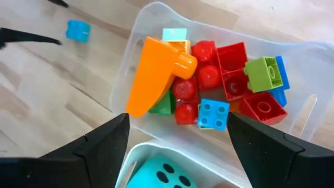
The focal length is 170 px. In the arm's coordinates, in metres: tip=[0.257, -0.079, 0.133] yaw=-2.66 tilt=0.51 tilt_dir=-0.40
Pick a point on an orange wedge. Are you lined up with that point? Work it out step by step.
Orange wedge: pixel (151, 73)
Going straight down, the gripper lands at: (202, 111)
Gap right in the image ≈ -0.052 m
Gap up in the image ≈ 0.043 m
Image right, in the arm's axes = (cos(yaw), sin(yaw)) = (cos(-2.66), sin(-2.66)) = (-0.886, -0.463)
Image up, in the arm's axes = (-sin(yaw), cos(yaw)) = (0.463, -0.886)
Move = gap right · image right + gap up · image up = -0.052 · (-0.886, -0.463) + 0.043 · (0.463, -0.886) = (0.066, -0.014) m
Target = tip + move = (0.257, -0.079) + (0.066, -0.014) = (0.323, -0.093) m
Length of the move = √(0.066² + (-0.014)²) = 0.067 m
Lined up (within 0.02 m)? 0.067 ≥ 0.02, so no
